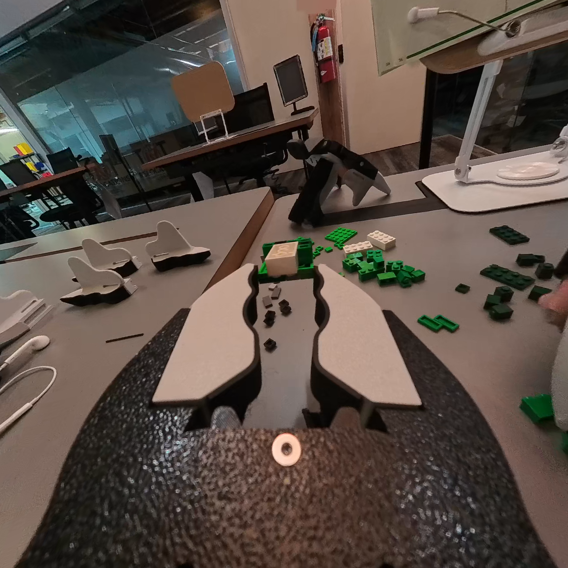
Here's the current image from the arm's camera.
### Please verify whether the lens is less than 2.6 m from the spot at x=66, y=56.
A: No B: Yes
A

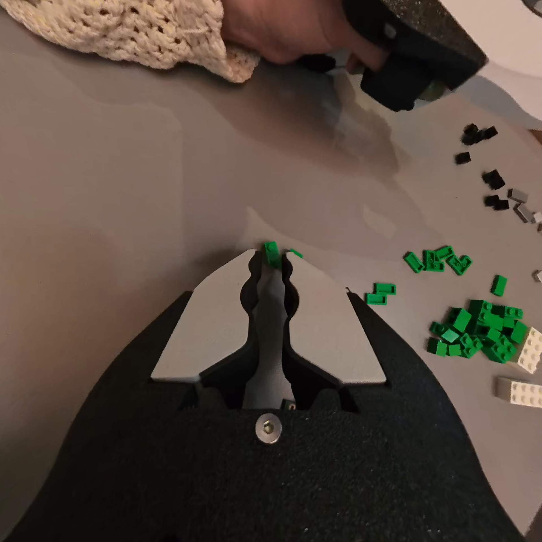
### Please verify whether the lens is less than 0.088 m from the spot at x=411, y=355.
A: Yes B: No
A

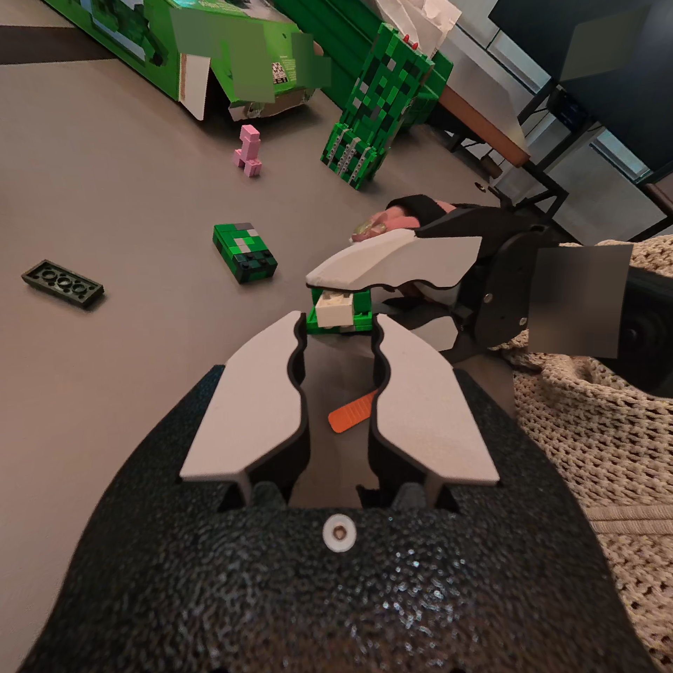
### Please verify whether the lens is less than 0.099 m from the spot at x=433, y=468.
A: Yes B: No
A

